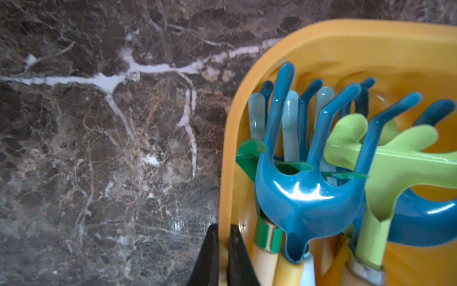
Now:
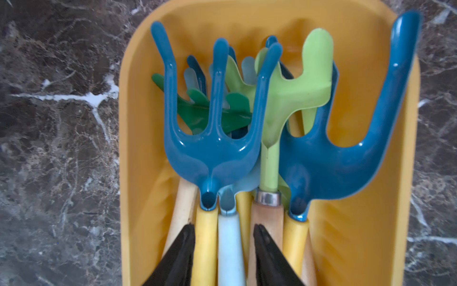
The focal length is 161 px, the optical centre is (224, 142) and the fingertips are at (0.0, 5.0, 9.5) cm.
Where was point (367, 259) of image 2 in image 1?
out of view
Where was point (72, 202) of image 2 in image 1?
[90, 211]
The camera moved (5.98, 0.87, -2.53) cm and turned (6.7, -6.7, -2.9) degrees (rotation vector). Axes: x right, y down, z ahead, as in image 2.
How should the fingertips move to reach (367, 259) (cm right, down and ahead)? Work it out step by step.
Same point in image 1: out of view, so can't triangulate
Depth by eye ≈ 9.8 cm
Right of the camera ≈ 8.8 cm
Down from the camera ≈ 6.7 cm
From the fingertips = (right, down, depth) − fingertips = (8.8, 6.7, 9.8) − (0.0, 5.0, 9.5) = (8.8, 1.7, 0.3) cm
Is that point where the fingertips would close? no
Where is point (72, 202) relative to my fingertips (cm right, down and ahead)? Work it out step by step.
Same point in image 1: (90, 211)
Lens distortion: small
Corrected for the turn = (90, 211) rotated by (-6.7, 6.7, 2.9) degrees = (110, 221)
Parallax in x = 110 − 72 = 38 px
Pixels from centre = 110 − 224 = -114 px
Depth = (focal length × move right − pixels from centre × move ahead) / parallax = (161 × 5.98 − (-114) × (-2.53)) / 38 = (962.78 − 288.42) / 38 = 674.36 / 38 = 17.7 cm
Right of the camera ≈ -16.8 cm
Down from the camera ≈ 6.3 cm
From the fingertips = (right, down, depth) − fingertips = (-16.8, 6.3, 17.7) − (0.0, 5.0, 9.5) = (-16.8, 1.3, 8.2) cm
Is that point where the fingertips would close? no
